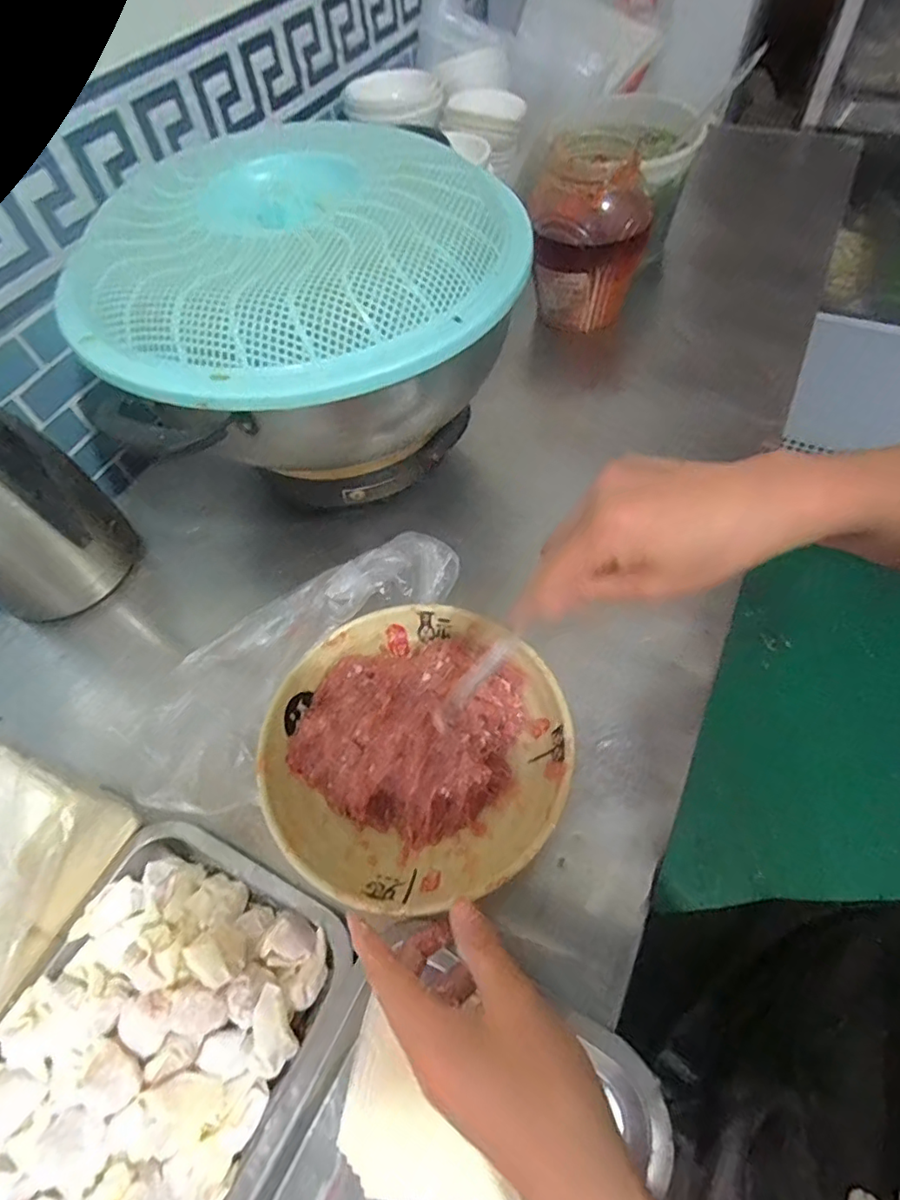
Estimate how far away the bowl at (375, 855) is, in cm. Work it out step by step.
Opposite edges: (256, 752), (576, 752)
Physical span ≈ 21.1 cm
Span in the image = 576 − 256 = 320 px
Focal length ≈ 560 px
Depth = focal length × physical span / span in the image = 560 × 21.1 / 320 = 36.9 cm
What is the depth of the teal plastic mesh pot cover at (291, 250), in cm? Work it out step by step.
Opposite edges: (53, 294), (531, 246)
Physical span ≈ 33.4 cm
Span in the image = √((531 − 53)² + (294 − 246)²) = 480 px
Depth = focal length × physical span / span in the image = 560 × 33.4 / 480 = 39.0 cm
